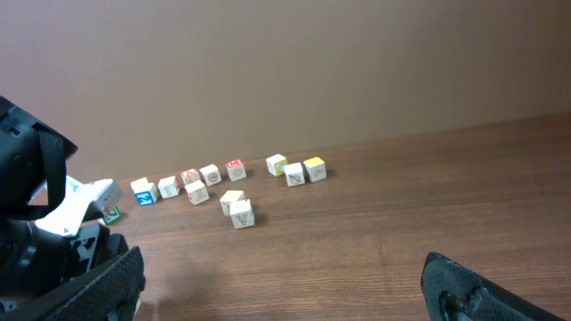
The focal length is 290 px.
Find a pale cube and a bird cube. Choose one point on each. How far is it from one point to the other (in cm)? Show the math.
Pale cube: pixel (197, 192), depth ≈ 51.0 cm
Bird cube: pixel (241, 208), depth ≈ 42.5 cm
Gap across the image ≈ 9.0 cm
Depth gap = 51.0 − 42.5 = 8.5 cm
Total distance = √(gap across the image² + depth gap²) = √(9.0² + 8.5²) = 12.4 cm
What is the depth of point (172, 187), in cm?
55.2
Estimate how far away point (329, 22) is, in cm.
52.4
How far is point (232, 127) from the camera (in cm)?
62.4
